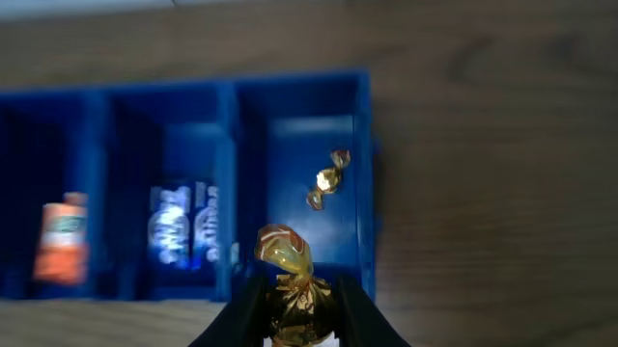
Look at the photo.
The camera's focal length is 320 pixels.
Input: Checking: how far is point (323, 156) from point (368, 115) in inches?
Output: 3.4
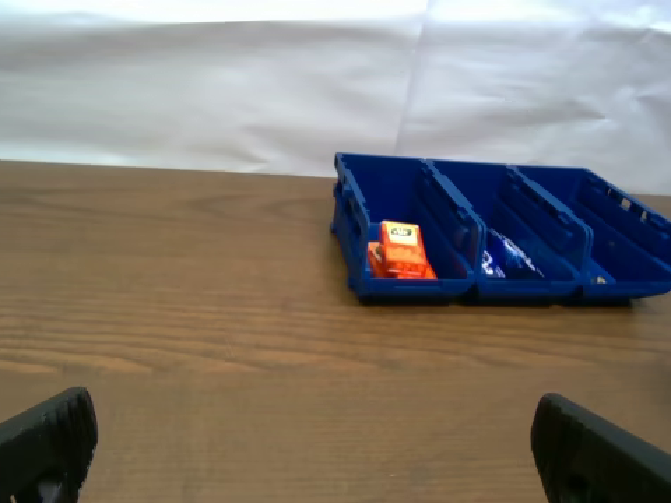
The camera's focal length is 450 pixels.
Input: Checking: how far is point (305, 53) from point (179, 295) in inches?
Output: 13.0
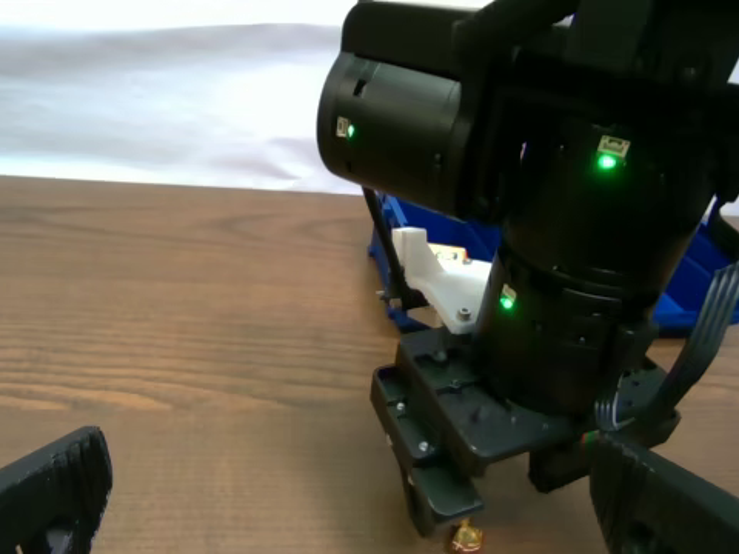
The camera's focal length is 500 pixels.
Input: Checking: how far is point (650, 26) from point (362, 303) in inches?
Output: 13.1
